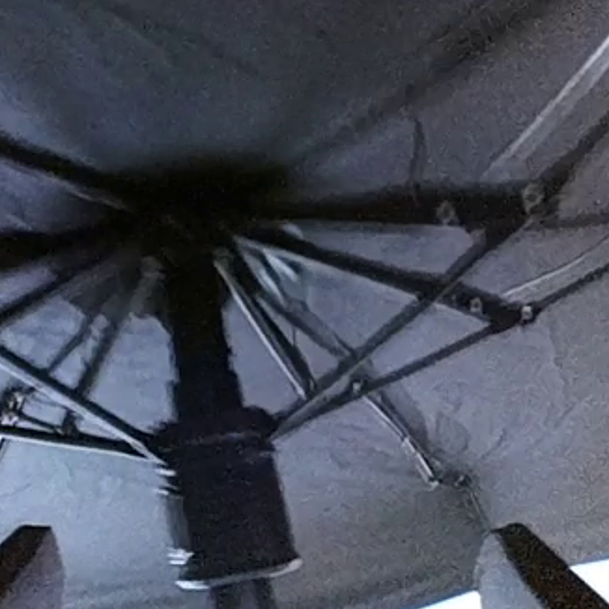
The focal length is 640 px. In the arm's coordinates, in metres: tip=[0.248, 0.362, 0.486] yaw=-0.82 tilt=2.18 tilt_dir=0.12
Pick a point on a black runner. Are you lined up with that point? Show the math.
Black runner: pixel (232, 507)
Going straight down, the gripper lands at: (271, 563)
Offset right in the picture ≈ 0.002 m
Offset up in the picture ≈ -0.003 m
Picture right, in the arm's axes = (cos(yaw), sin(yaw)) = (cos(-0.82), sin(-0.82)) = (0.682, -0.731)
Picture up, in the arm's axes = (-sin(yaw), cos(yaw)) = (0.731, 0.682)
Move = offset right · picture right + offset up · picture up = 0.002 · (0.682, -0.731) + (-0.003) · (0.731, 0.682) = (-0.001, -0.004) m
New position = tip + move = (0.248, 0.362) + (-0.001, -0.004) = (0.247, 0.358) m
Length of the move = √((-0.001)² + (-0.004)²) = 0.004 m
Lined up (within 0.02 m)? 0.004 < 0.02, so yes
